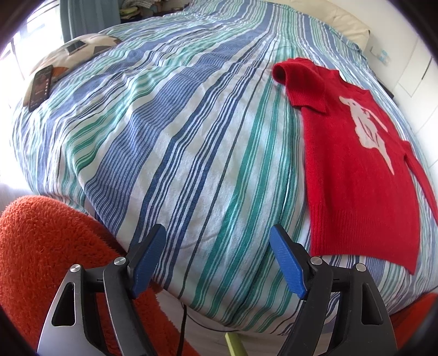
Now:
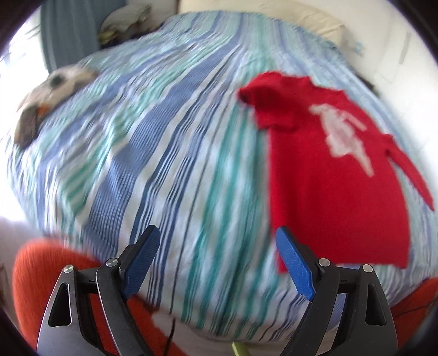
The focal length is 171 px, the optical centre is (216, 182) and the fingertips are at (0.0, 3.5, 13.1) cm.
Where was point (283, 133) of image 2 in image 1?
[316, 115]
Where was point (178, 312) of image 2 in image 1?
[190, 295]
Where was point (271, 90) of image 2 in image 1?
[307, 71]
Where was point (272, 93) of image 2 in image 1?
[308, 74]
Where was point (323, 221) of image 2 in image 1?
[354, 207]
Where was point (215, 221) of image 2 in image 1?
[249, 189]
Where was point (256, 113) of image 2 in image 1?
[289, 92]
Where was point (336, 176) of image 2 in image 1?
[364, 166]
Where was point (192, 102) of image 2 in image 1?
[224, 71]
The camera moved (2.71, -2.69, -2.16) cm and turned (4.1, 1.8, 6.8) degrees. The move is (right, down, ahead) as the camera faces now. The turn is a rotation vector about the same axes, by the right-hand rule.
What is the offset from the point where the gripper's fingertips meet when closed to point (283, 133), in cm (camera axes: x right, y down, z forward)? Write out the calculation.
Match in image 1: (316, 115)
Lens distortion: too large to triangulate
Depth ≈ 24.5 cm
Right of the camera ≈ 10.5 cm
Down from the camera ≈ -7.6 cm
From the fingertips = (right, down, depth) - fingertips = (10.5, -7.6, 24.5) - (0.0, 3.5, 13.1) = (10.5, -11.1, 11.4) cm
If I closed now, would that point be between the fingertips? no
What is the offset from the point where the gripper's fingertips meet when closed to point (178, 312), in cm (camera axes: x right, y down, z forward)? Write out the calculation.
Match in image 1: (190, 295)
Lens distortion: too large to triangulate
Depth ≈ 13.7 cm
Right of the camera ≈ -3.9 cm
Down from the camera ≈ 13.5 cm
From the fingertips = (right, down, depth) - fingertips = (-3.9, 13.5, 13.7) - (0.0, 3.5, 13.1) = (-3.9, 10.0, 0.6) cm
If I closed now, would that point be between the fingertips? no
